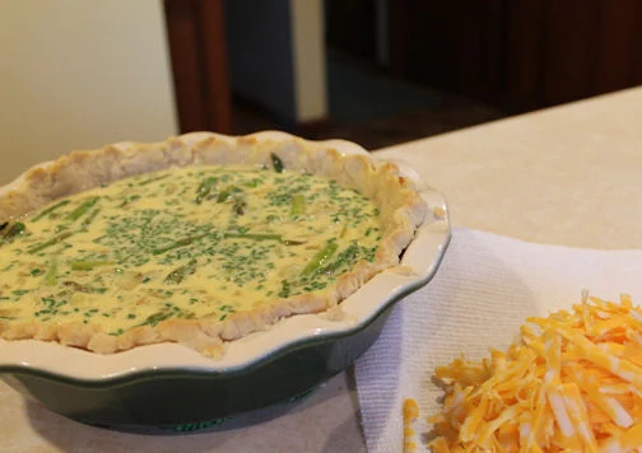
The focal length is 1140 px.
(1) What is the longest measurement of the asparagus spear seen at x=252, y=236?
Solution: 3.6 centimetres.
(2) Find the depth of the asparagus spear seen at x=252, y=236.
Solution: 71.5 centimetres.
